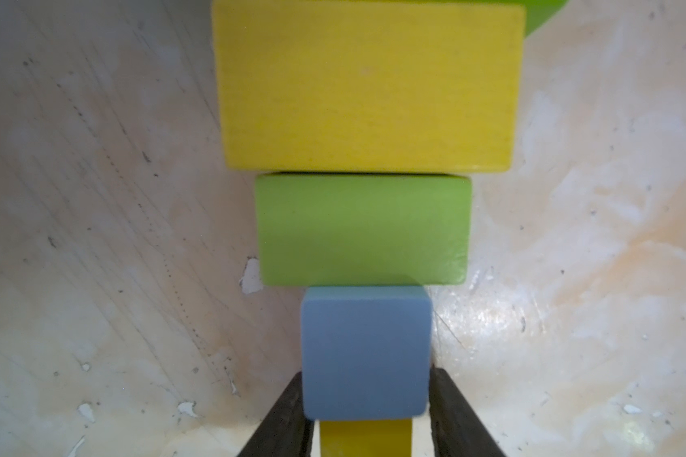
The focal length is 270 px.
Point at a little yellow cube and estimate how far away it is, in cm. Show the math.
Position in the image: (367, 449)
Edge pixels: (320, 453), (411, 450)
Apparent span = sqrt((411 - 320)^2 + (453 - 450)^2) = 91 px
Physical span ≈ 2.5 cm
Distance = focal length * physical span / apparent span = 270 * 2.5 / 91 = 7.4 cm
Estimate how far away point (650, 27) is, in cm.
7.8
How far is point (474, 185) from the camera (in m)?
0.085
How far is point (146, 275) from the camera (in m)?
0.087
